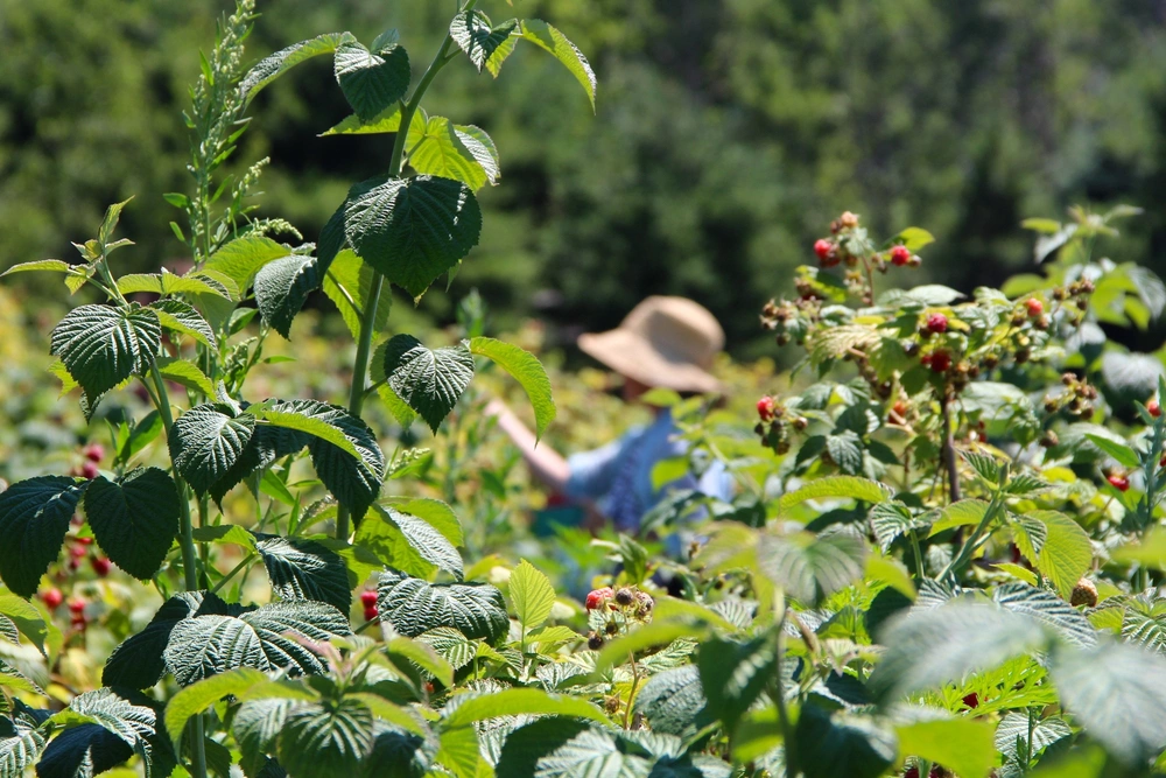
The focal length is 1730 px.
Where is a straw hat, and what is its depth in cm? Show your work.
Position in the image: (662, 345)
Edge pixels: (578, 341), (723, 347)
Apparent size = sqrt((723 - 578)^2 + (347 - 341)^2) = 145 px
Physical size ≈ 34.8 cm
Distance from the camera = focal length * physical size / apparent size = 1730 * 34.8 / 145 = 415.2 cm
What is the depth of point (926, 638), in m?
1.739
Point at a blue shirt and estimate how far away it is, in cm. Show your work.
Position in the image: (634, 472)
Edge pixels: (567, 482), (722, 463)
Apparent size = sqrt((722 - 567)^2 + (482 - 463)^2) = 156 px
Physical size ≈ 34.1 cm
Distance from the camera = focal length * physical size / apparent size = 1730 * 34.1 / 156 = 378.2 cm
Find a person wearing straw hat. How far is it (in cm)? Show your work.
Position in the image: (633, 455)
Edge pixels: (584, 504), (696, 303)
Apparent size = sqrt((696 - 584)^2 + (504 - 303)^2) = 230 px
Physical size ≈ 53.4 cm
Distance from the camera = focal length * physical size / apparent size = 1730 * 53.4 / 230 = 401.7 cm
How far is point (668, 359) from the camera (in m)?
4.133
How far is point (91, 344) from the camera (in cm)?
194.2
